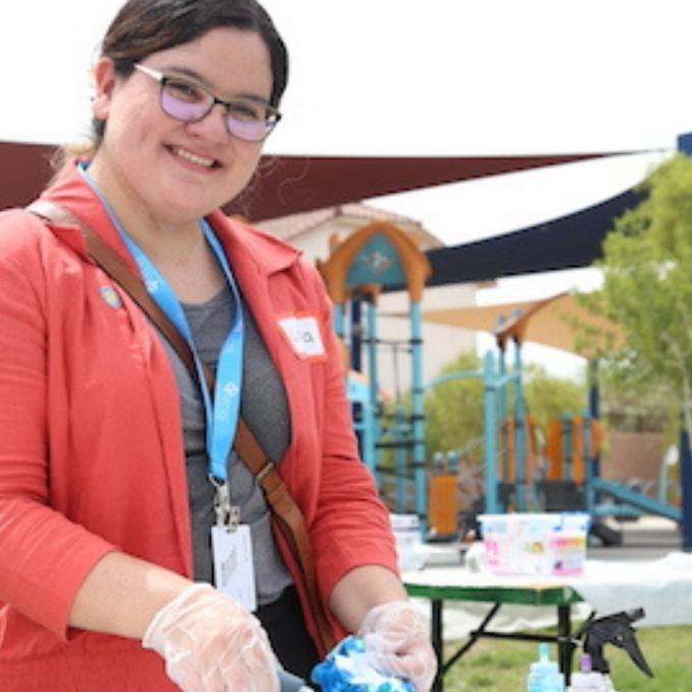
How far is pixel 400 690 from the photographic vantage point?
5.71ft

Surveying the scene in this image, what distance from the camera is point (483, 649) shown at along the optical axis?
28.9 ft

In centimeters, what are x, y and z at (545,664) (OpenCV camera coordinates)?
(26, 41, 196)

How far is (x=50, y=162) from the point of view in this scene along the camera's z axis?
2.25 m

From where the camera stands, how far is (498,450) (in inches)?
1031

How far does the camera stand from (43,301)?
5.57ft

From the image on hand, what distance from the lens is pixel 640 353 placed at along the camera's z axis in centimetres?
1997

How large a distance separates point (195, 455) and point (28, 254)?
0.30 m

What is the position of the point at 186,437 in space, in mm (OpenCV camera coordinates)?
(-187, 108, 1793)

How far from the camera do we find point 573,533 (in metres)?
4.73

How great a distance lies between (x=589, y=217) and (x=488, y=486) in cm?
555

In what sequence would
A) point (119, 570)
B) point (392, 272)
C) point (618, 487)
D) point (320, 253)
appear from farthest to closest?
point (320, 253), point (618, 487), point (392, 272), point (119, 570)

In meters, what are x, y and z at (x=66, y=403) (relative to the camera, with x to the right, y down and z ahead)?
(-0.31, 0.06, 1.69)

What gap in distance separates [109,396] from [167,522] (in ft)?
0.52

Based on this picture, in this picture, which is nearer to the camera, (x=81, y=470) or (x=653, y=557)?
(x=81, y=470)

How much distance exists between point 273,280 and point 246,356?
0.16 m

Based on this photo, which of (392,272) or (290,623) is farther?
(392,272)

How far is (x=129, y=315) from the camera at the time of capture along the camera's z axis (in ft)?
5.78

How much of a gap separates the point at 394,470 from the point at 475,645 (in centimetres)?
759

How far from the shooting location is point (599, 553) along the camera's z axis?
17665 mm

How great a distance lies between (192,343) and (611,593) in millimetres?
2877

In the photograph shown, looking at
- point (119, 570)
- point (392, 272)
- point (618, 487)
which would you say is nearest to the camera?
point (119, 570)
